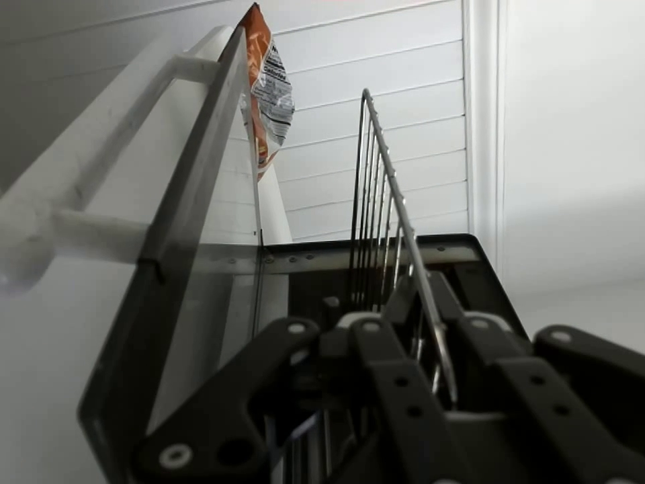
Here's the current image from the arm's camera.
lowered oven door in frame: true
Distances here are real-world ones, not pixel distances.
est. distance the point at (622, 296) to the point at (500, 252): 35.0cm
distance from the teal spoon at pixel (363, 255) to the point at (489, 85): no teal spoon visible
